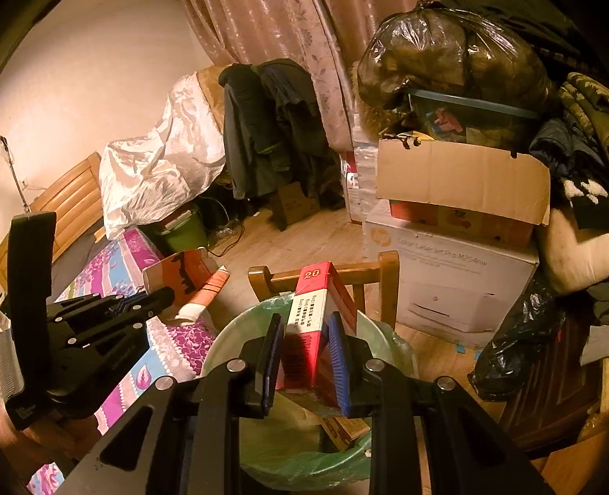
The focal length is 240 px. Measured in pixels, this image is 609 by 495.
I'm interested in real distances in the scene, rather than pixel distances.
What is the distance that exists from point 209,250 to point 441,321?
1401mm

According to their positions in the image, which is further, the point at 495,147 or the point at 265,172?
the point at 265,172

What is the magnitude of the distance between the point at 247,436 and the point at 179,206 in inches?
52.61

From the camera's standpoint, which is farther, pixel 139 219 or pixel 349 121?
pixel 139 219

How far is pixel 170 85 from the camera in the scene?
1.53m

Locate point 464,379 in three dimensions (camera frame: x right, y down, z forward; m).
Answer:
(0.531, 0.428, 0.573)

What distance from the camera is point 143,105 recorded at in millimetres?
1448

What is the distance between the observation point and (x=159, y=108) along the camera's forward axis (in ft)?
5.08

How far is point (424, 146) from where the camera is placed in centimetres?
40.9

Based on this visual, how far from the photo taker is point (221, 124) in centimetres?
127.5

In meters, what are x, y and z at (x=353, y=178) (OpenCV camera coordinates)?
(0.256, -0.367, 1.218)

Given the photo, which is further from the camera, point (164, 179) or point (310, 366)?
point (164, 179)

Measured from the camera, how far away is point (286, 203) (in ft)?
4.86

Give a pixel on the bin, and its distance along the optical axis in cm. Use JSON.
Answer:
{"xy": [224, 344], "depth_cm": 31.1}

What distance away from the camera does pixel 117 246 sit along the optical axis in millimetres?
839

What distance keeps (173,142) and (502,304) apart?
74.66 inches

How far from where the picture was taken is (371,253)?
703 millimetres

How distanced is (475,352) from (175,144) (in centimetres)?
196.3
